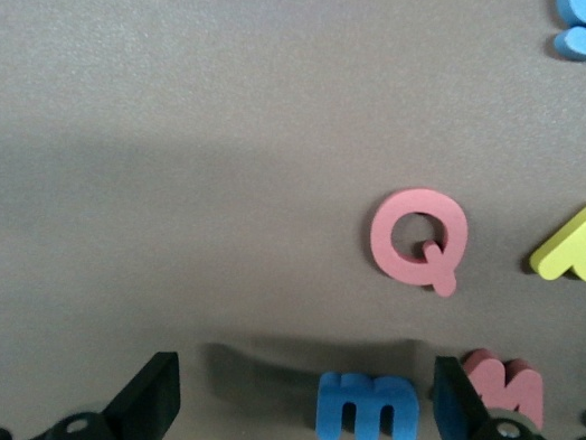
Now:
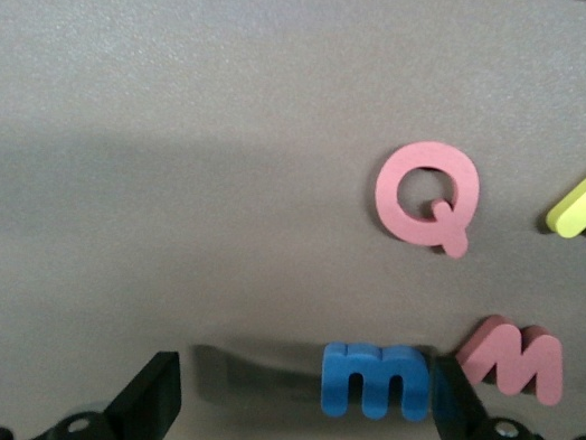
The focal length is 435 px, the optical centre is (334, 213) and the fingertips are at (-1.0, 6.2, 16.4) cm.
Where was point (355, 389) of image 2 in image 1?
[348, 418]
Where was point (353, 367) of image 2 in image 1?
[347, 397]
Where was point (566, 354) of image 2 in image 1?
[547, 387]
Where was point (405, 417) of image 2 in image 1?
out of view
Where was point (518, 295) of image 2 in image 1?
[502, 330]
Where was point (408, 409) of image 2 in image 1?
[398, 437]
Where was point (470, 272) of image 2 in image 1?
[458, 309]
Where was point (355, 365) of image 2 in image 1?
[348, 395]
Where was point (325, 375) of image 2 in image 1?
[321, 402]
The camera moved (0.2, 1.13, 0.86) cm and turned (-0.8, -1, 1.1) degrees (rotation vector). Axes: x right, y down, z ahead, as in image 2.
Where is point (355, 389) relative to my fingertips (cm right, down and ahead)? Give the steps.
In image 1: (348, 418)
Lens distortion: small
Corrected for the turn = (348, 418) rotated by (0.8, 1, -1.1) degrees = (359, 410)
Disparity in y = 410 - 389 = 21 px
Pixels from centre = 410 - 213 = 197 px
Depth = (focal length * move down - pixels from centre * move ahead) / disparity = (435 * 1.13 - 197 * 0.86) / 21 = (491.55 - 169.42) / 21 = 322.13 / 21 = 15.3 cm
Right of the camera = (x - centre x) * depth / focal length = (355 - 334) * 15.3 / 435 = 0.7 cm
Down from the camera = (y - centre y) * depth / focal length = (389 - 213) * 15.3 / 435 = 6.2 cm
From the fingertips = (right, down, depth) - fingertips = (0.7, 6.2, 15.3) - (-1.0, 6.2, 16.4) = (1.7, 0.0, -1.1) cm
Between the fingers? yes
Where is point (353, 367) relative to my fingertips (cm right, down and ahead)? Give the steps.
In image 1: (347, 397)
Lens distortion: small
Corrected for the turn = (347, 397) rotated by (0.8, 1, -1.1) degrees = (358, 390)
Disparity in y = 390 - 367 = 23 px
Pixels from centre = 390 - 213 = 177 px
Depth = (focal length * move down - pixels from centre * move ahead) / disparity = (435 * 1.13 - 177 * 0.86) / 23 = (491.55 - 152.22) / 23 = 339.33 / 23 = 14.8 cm
Right of the camera = (x - centre x) * depth / focal length = (353 - 334) * 14.8 / 435 = 0.6 cm
Down from the camera = (y - centre y) * depth / focal length = (367 - 213) * 14.8 / 435 = 5.2 cm
From the fingertips = (right, down, depth) - fingertips = (0.6, 5.2, 14.8) - (-1.0, 6.2, 16.4) = (1.6, -1.0, -1.6) cm
Between the fingers? maybe
